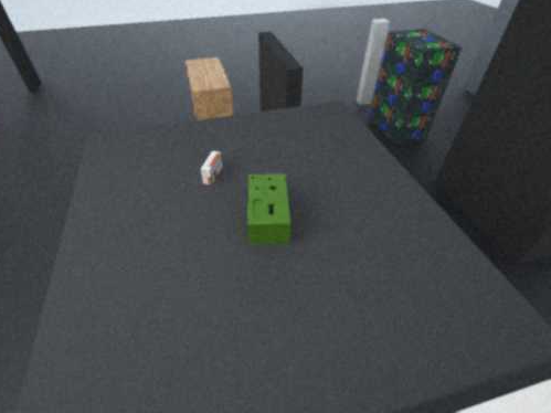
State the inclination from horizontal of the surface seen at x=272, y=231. 90°
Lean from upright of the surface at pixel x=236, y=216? 90°
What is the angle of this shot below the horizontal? 45°
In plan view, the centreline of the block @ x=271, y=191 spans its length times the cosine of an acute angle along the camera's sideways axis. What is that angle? 87°
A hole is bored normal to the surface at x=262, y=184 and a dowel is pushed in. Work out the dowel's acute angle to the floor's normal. 1°
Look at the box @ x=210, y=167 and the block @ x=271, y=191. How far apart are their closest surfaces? 11.2 centimetres
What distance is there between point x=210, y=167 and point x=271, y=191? 19.7 centimetres
